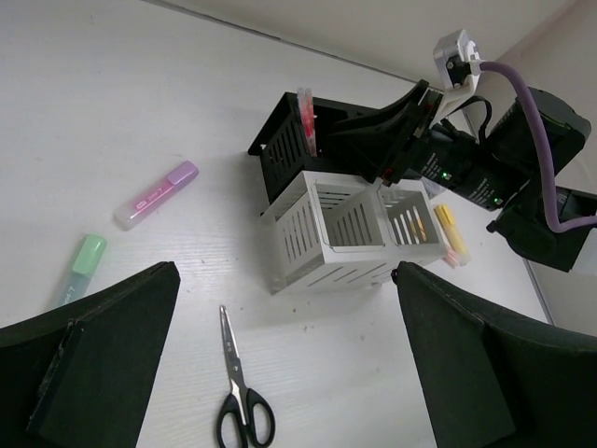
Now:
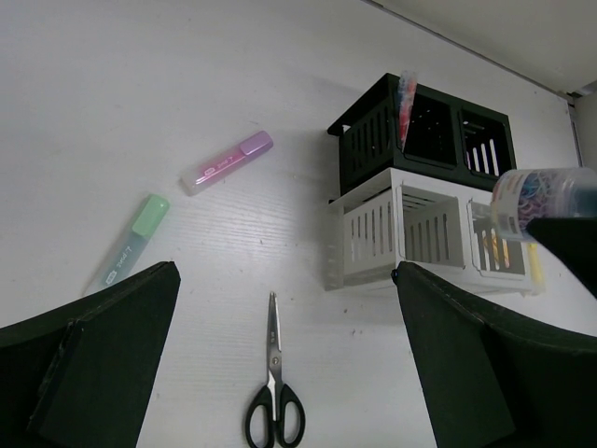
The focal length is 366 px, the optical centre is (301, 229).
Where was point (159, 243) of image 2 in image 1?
[101, 279]
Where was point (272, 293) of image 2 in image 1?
[222, 306]
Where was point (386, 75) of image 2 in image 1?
[285, 94]
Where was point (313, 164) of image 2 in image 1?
[240, 184]
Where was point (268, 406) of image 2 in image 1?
[236, 412]
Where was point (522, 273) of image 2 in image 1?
[437, 241]
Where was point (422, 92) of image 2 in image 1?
[320, 104]
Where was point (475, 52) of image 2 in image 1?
[369, 66]
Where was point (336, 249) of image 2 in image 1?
[275, 256]
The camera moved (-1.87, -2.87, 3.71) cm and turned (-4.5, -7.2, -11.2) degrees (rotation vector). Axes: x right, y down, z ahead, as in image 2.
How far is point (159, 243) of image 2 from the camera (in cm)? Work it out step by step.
In image 1: (101, 279)
Lens distortion: small
With the camera's turn undone = (101, 279) rotated by (4.5, 7.2, 11.2) degrees = (155, 215)
Disparity in y = 215 - 243 = -28 px
Pixels from centre = 215 - 229 = -14 px
Depth = (focal length * move down - pixels from centre * move ahead) / disparity = (366 * (-2.87) - (-14) * 3.71) / (-28) = (-1050.42 - (-51.94)) / (-28) = -998.48 / (-28) = 35.7 cm
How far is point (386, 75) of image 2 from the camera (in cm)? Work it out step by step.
In image 1: (285, 94)
Lens distortion: small
With the camera's turn undone = (285, 94) rotated by (4.5, 7.2, 11.2) degrees = (362, 63)
Disparity in x = 362 - 386 = -24 px
Pixels from centre = 362 - 301 = 61 px
Depth = (focal length * move right - pixels from centre * move ahead) / disparity = (366 * (-1.87) - 61 * 3.71) / (-24) = (-684.42 - 226.31) / (-24) = -910.73 / (-24) = 37.9 cm
